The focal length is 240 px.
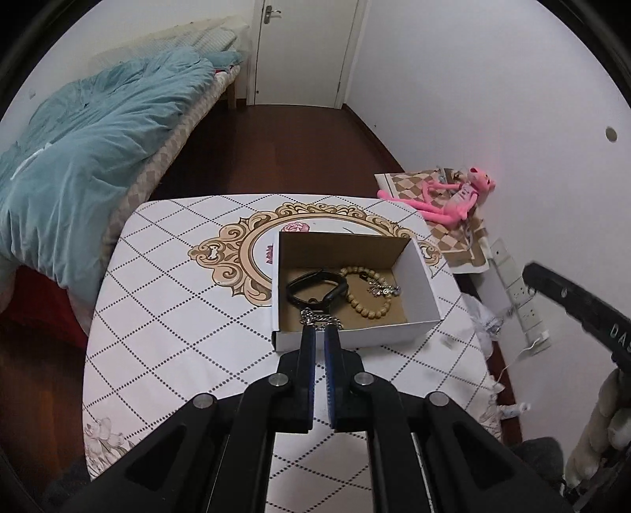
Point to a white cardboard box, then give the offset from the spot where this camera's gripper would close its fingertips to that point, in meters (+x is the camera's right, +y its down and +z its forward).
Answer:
[418,272], offset (0.126, -0.029, 0.153)

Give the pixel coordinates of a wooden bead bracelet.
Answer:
[368, 312]

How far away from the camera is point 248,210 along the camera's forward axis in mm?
383

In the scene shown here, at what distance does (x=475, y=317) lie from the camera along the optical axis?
2.201 feet

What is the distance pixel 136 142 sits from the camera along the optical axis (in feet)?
1.143

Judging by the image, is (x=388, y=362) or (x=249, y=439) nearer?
(x=249, y=439)

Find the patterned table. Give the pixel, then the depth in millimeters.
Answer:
(166, 328), 248 millimeters

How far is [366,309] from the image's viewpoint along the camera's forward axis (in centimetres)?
30.1

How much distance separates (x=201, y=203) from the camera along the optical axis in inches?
14.86

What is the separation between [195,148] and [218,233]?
4.373ft

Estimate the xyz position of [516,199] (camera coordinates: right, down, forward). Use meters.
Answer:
(0.689, -0.237, 0.604)

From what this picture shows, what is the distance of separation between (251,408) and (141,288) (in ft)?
1.012

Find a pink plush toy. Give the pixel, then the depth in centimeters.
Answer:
(450,201), 79.6 centimeters

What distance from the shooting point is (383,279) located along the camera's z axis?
330 mm

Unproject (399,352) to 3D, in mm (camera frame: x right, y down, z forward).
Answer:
(104, 107, 281)

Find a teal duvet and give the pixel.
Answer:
[79,158]

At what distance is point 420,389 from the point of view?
0.254m

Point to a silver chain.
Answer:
(322, 319)

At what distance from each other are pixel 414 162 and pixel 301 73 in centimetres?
144.6

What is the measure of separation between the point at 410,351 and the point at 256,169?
3.948 feet

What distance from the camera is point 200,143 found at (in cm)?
131.7

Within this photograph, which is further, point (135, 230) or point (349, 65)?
point (349, 65)

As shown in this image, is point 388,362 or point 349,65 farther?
point 349,65
